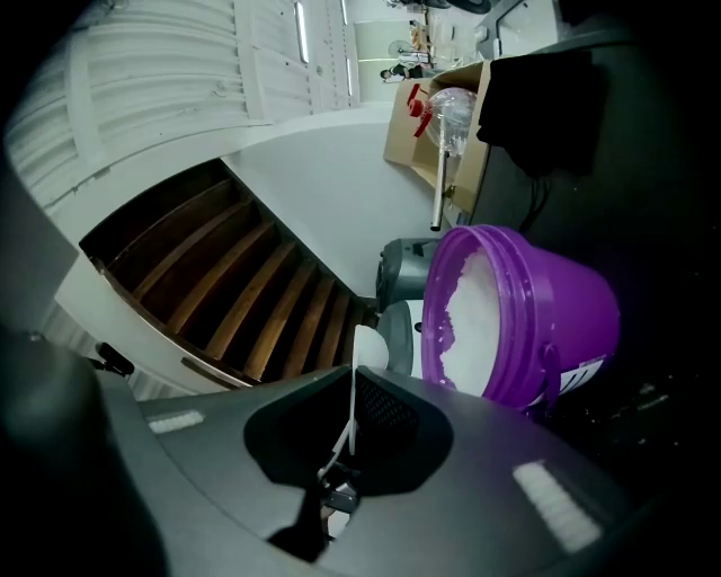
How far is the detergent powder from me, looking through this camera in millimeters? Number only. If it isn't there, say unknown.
170
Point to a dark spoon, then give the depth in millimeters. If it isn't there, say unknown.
unknown
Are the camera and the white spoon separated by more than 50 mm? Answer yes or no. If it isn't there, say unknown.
yes
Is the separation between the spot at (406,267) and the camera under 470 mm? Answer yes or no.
no
